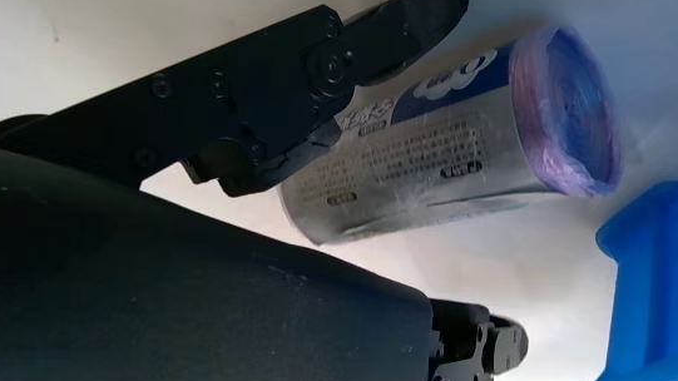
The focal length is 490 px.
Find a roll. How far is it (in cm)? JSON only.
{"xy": [465, 148], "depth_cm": 13.2}
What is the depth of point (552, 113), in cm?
11.9
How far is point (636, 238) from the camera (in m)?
0.18
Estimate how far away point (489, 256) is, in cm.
22.1
